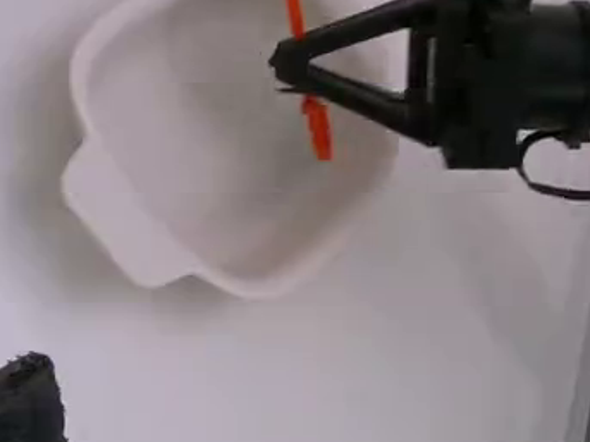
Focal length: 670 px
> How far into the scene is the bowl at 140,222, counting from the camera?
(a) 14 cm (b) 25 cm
b
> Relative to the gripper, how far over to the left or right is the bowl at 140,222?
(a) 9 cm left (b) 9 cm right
a
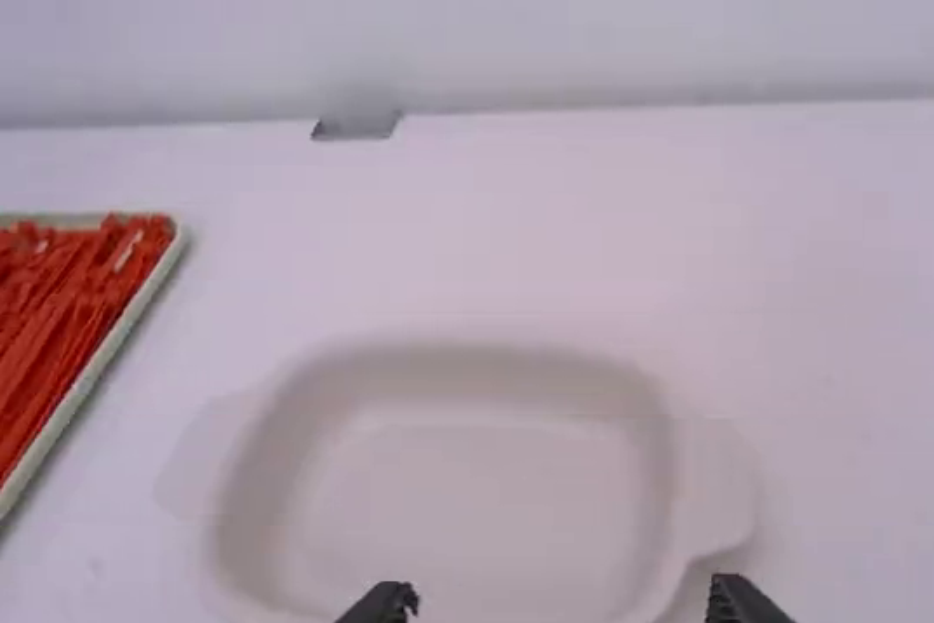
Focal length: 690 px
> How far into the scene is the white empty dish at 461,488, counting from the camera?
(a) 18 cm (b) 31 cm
b
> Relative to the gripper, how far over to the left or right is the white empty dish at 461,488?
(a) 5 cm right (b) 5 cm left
b
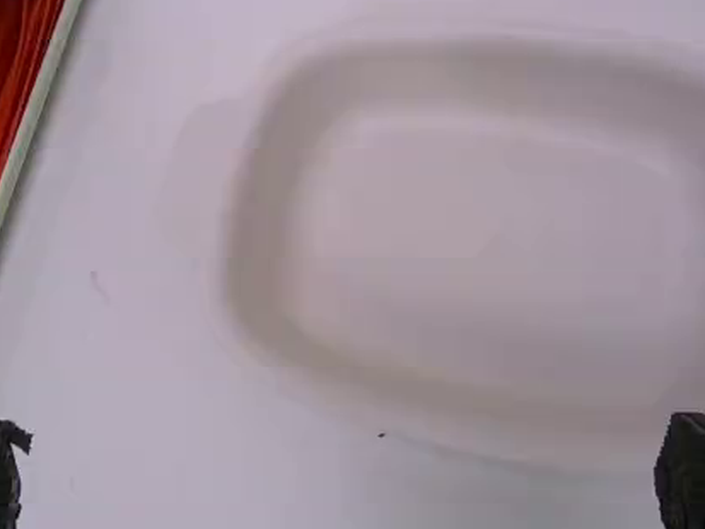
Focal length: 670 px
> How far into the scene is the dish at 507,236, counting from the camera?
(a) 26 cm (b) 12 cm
a
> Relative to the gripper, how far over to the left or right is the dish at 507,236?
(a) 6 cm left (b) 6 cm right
b
